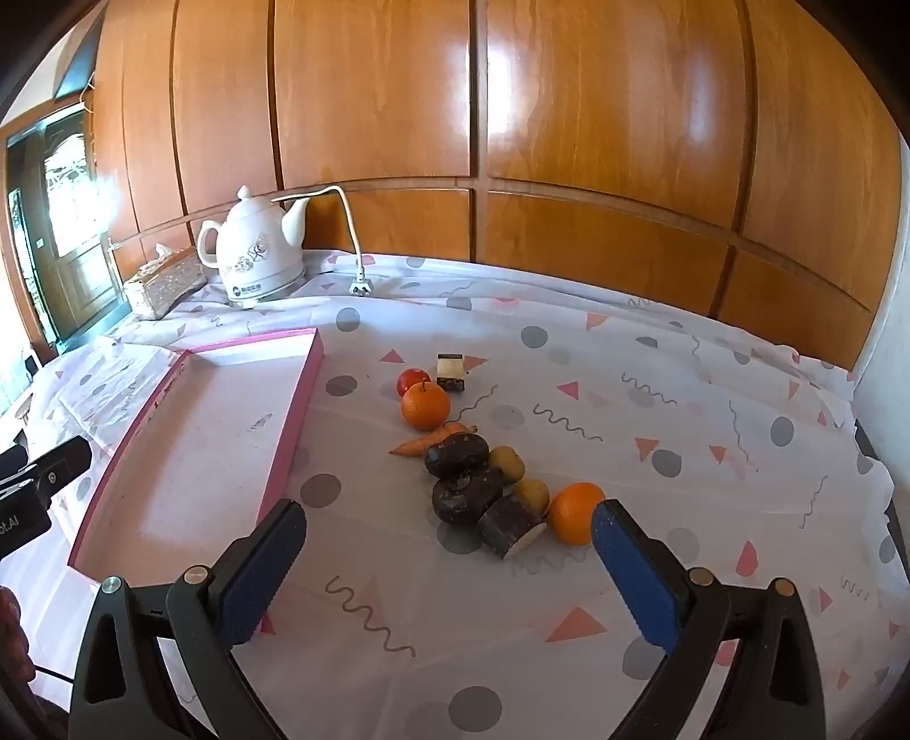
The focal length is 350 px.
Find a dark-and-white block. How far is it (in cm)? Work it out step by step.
Position in the image: (451, 371)
Edge pixels: (450, 353), (450, 392)
Apparent size = 392 − 353 = 39 px
True size ≈ 3.5 cm
Distance from the camera = focal length × true size ÷ apparent size = 350 × 3.5 ÷ 39 = 31.4 cm
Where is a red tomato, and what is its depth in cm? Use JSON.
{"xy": [413, 380], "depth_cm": 30.9}
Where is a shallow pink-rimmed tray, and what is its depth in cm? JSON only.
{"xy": [310, 365], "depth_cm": 32.0}
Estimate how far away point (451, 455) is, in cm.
22.9
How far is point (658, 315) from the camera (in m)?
0.43
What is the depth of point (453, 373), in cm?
31.2
